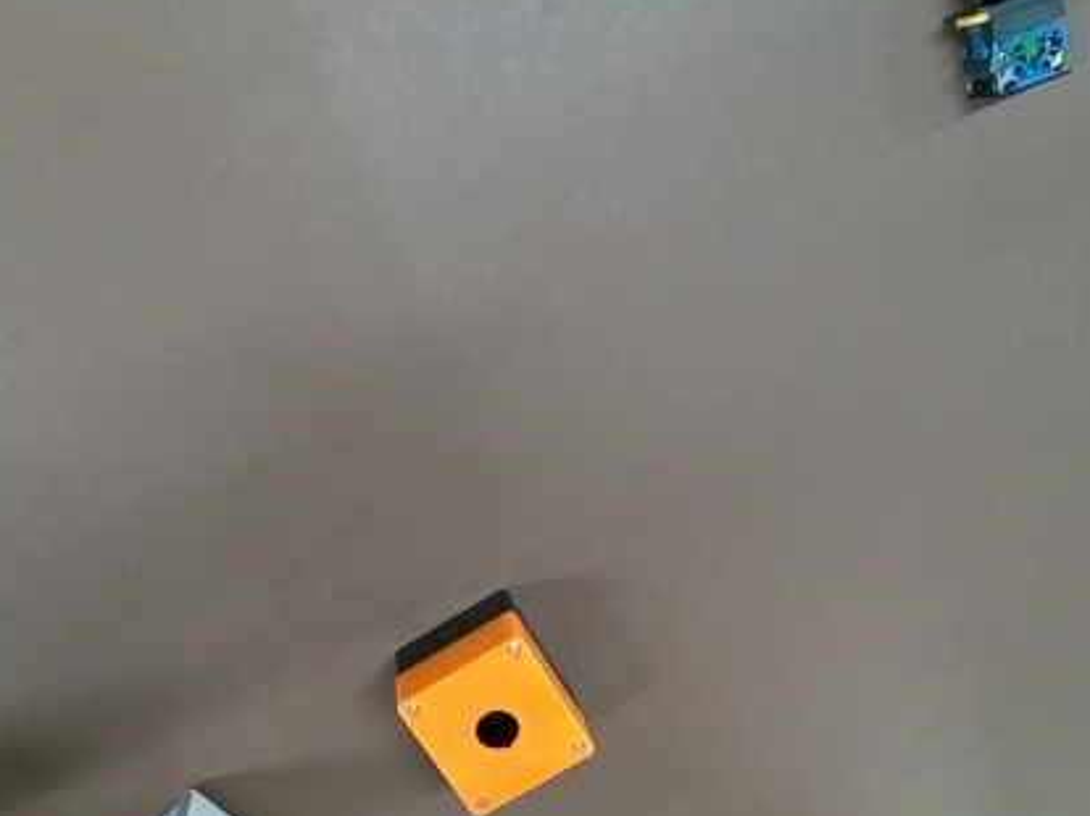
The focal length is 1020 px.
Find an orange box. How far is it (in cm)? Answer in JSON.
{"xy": [485, 706], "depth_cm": 50.1}
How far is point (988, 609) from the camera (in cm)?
56.6
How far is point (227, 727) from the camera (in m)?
0.565
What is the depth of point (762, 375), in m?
0.518
